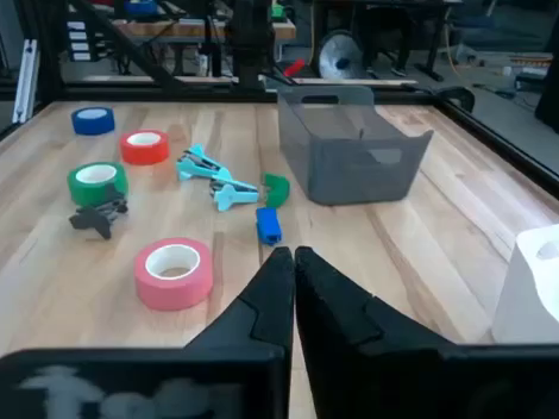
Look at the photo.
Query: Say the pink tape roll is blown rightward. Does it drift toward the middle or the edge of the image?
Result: The middle
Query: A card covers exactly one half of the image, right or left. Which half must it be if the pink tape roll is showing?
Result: Right
